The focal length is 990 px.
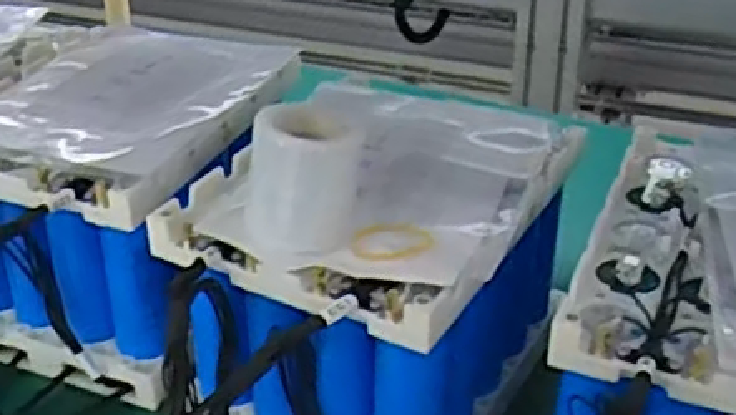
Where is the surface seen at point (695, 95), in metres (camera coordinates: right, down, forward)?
(0.588, -0.202, 1.809)

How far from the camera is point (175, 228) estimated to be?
0.54 meters

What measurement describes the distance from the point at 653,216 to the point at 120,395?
1.160ft

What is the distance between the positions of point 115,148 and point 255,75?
0.413 feet

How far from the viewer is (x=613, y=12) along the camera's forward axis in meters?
1.79

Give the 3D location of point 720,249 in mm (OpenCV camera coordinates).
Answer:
(180, 22, 514)

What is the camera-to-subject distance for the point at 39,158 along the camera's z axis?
596mm

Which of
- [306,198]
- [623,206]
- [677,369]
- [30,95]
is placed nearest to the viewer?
[677,369]

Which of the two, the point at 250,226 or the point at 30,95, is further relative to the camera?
the point at 30,95

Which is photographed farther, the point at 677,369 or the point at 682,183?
the point at 682,183

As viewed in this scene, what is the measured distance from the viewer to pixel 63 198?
0.58 metres

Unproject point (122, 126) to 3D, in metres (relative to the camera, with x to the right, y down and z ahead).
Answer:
(-0.156, -0.051, 0.622)

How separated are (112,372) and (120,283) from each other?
65 mm

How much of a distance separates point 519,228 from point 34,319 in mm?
338

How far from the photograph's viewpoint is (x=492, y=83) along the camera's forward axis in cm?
129.7

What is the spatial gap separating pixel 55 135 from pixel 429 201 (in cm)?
24.2

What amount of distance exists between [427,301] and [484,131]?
0.17 m

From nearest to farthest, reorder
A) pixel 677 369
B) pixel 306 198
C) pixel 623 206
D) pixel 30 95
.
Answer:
pixel 677 369 < pixel 306 198 < pixel 623 206 < pixel 30 95

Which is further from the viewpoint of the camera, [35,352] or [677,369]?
[35,352]

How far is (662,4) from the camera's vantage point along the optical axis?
1.71m

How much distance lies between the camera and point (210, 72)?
692 mm

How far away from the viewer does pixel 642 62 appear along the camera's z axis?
72.84 inches

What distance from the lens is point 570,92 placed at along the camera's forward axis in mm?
1187
